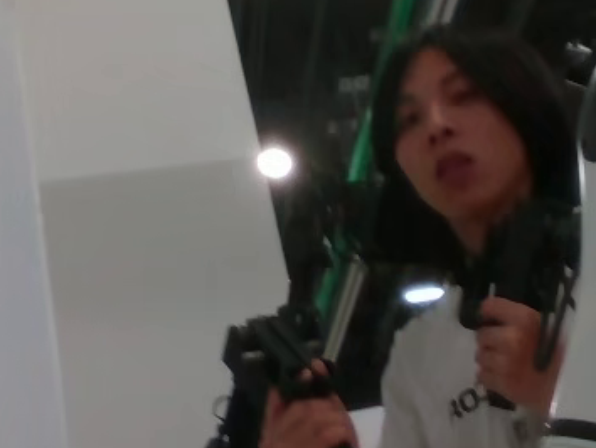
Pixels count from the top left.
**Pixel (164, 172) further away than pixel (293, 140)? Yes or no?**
no

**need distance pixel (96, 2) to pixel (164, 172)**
0.50 metres

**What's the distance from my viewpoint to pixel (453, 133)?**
1.14 metres

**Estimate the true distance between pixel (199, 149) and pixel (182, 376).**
0.53 metres

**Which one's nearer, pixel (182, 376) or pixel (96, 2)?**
pixel (182, 376)

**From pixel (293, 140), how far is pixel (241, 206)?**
3.08 metres

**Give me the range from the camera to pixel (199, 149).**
2.21 metres

